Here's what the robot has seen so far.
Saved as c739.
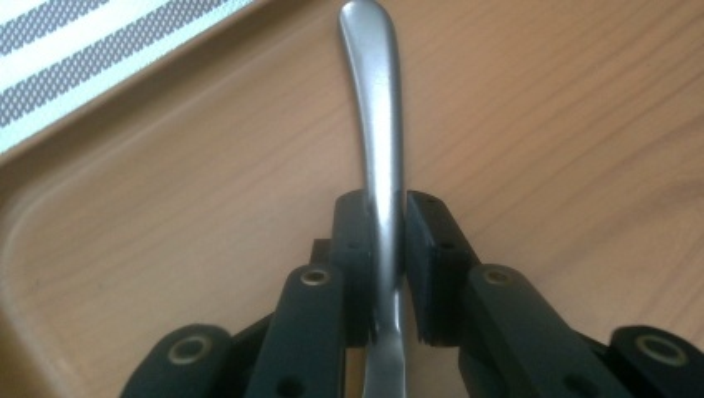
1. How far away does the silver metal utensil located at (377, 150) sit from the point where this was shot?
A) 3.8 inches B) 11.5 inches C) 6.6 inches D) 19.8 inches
A
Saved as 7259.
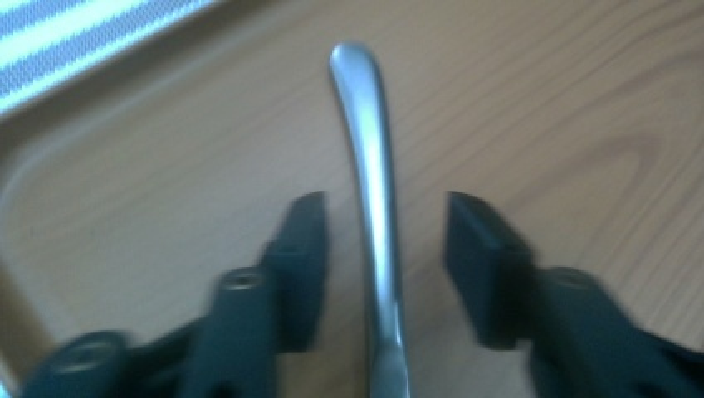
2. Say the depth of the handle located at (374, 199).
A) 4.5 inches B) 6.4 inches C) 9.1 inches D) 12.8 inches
A
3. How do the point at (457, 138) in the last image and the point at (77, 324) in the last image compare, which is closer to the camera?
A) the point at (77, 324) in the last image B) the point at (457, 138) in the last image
A
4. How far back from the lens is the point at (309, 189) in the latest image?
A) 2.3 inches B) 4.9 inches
B
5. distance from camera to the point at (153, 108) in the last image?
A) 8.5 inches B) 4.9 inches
B
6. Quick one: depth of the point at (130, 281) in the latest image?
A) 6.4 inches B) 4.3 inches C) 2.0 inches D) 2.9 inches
B
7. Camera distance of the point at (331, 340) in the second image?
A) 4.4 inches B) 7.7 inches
A
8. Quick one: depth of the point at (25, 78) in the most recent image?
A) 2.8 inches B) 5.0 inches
B
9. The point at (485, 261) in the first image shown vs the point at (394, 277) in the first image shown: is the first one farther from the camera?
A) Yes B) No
A
